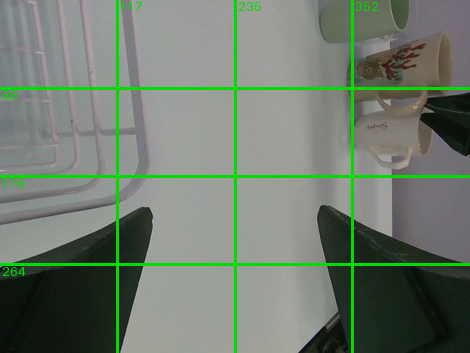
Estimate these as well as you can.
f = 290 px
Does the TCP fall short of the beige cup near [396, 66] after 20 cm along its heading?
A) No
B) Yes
B
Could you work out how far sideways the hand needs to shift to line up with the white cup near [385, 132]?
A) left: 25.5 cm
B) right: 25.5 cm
B
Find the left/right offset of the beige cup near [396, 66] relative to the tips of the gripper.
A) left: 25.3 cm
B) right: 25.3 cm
B
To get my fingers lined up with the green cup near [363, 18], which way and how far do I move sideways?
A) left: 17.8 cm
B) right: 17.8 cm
B
